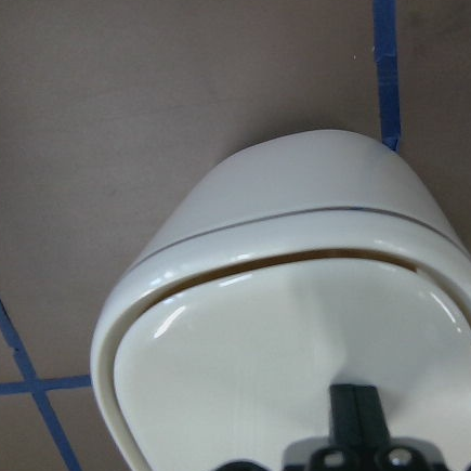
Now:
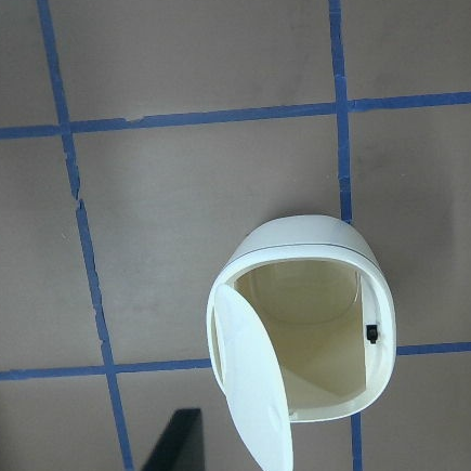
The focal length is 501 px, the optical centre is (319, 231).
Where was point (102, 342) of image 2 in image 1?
[14, 350]
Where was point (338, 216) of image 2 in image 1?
[375, 132]
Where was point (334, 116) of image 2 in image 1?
out of view
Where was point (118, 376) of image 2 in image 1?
[50, 394]
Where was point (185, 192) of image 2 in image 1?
[97, 102]
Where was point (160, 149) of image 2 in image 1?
[37, 24]
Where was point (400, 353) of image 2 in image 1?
out of view
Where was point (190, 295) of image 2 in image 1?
hidden
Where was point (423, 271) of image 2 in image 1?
out of view
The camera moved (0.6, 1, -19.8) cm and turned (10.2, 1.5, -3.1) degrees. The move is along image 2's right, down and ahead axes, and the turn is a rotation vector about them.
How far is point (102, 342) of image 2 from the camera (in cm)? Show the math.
In image 1: (14, 350)
Lens distortion: small
Without the rotation = (14, 350) rotated by (-10.2, -1.5, 3.1) degrees = (-32, 434)
Parallax in x = -32 - 102 = -134 px
Pixels from centre = -32 - 319 = -351 px
Depth = (focal length × move right - pixels from centre × move ahead) / parallax = (501 × 0.6 - (-351) × (-19.8)) / (-134) = (300.6 - 6949.8) / (-134) = -6649.2 / (-134) = 49.6 cm
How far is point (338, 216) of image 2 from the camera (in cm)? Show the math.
In image 1: (375, 132)
Lens distortion: small
Without the rotation = (375, 132) rotated by (-10.2, -1.5, 3.1) degrees = (364, 225)
Parallax in x = 364 - 338 = 26 px
Pixels from centre = 364 - 319 = 45 px
Depth = (focal length × move right - pixels from centre × move ahead) / parallax = (501 × 0.6 - 45 × (-19.8)) / 26 = (300.6 - (-891)) / 26 = 1191.6 / 26 = 45.8 cm
